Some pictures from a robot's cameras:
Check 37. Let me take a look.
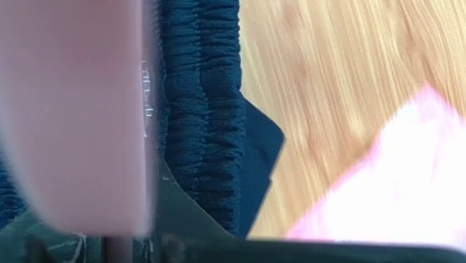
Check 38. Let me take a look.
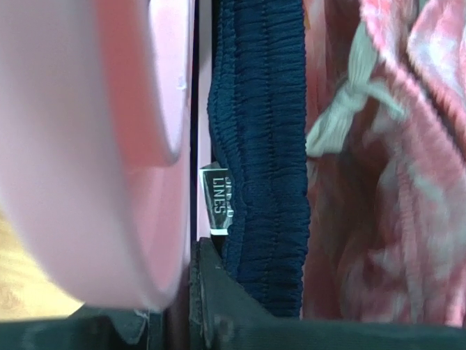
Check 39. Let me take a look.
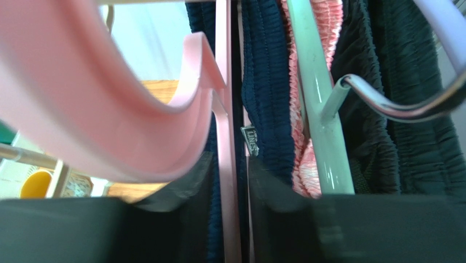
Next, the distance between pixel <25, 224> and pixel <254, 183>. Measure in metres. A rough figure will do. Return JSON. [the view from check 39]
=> {"result_m": 0.07}
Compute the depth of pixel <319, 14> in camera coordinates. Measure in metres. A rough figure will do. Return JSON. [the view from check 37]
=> {"result_m": 0.46}
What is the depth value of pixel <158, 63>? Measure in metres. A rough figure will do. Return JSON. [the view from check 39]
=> {"result_m": 0.62}
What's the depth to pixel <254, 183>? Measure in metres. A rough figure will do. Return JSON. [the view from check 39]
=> {"result_m": 0.09}
